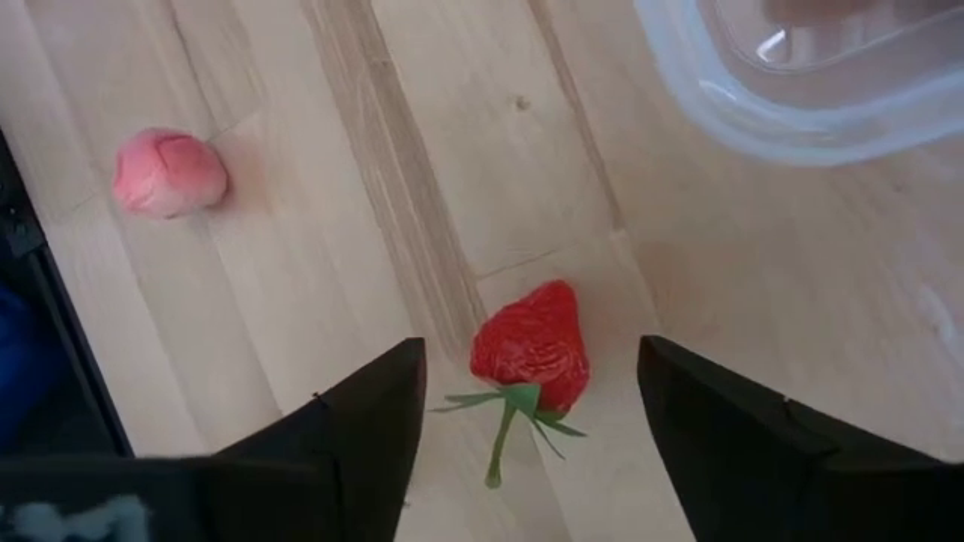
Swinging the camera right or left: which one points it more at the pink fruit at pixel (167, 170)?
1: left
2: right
1
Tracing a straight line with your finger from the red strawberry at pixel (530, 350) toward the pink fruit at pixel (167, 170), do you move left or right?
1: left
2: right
1
